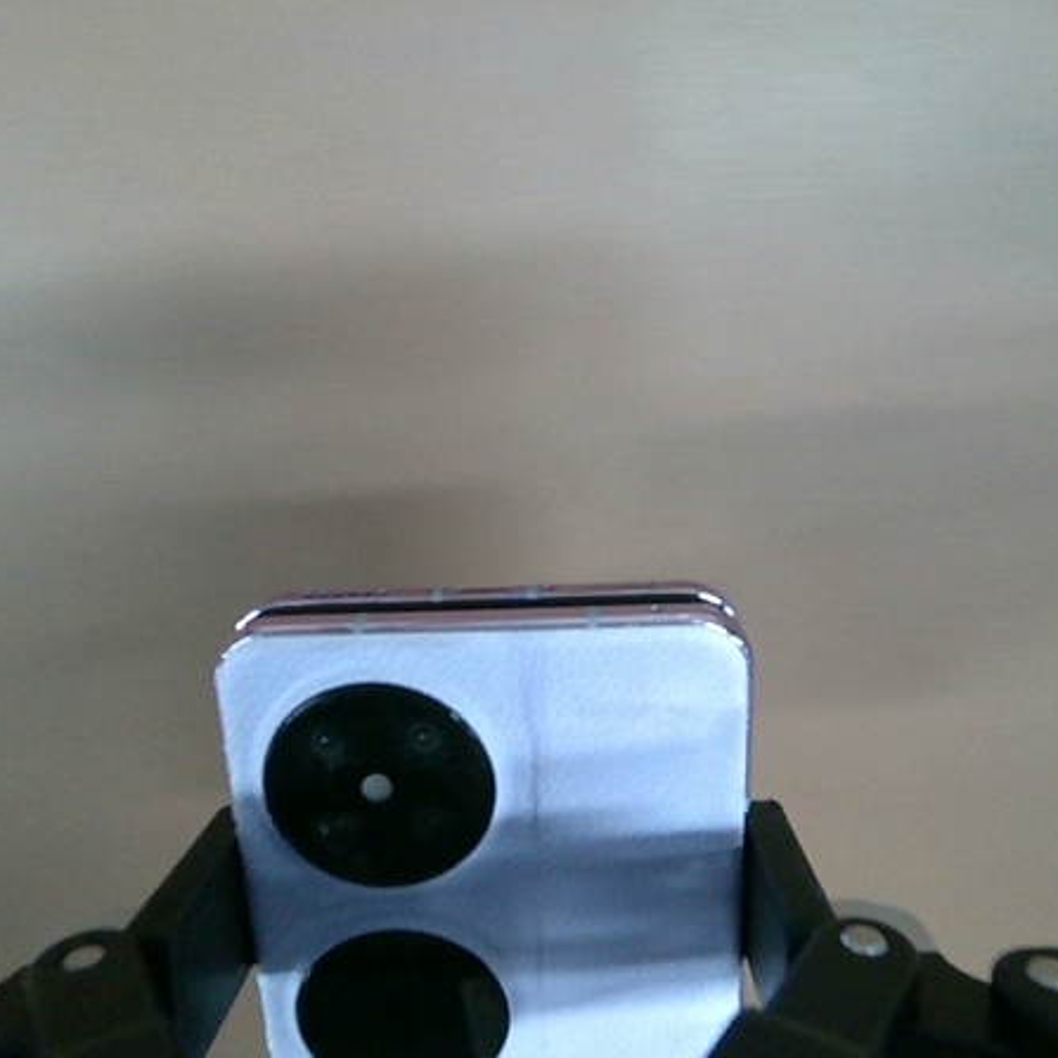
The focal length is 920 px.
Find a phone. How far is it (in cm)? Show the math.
Position in the image: (491, 810)
Opposite edges: (235, 827), (741, 818)
Size in the image = √((741 - 235)² + (827 - 818)²) = 506 px
Actual size ≈ 7.4 cm
Depth = focal length · actual size / size in the image = 920 · 7.4 / 506 = 13.5 cm
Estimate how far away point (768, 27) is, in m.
0.219
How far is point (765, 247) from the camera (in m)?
0.234
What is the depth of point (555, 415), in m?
0.245
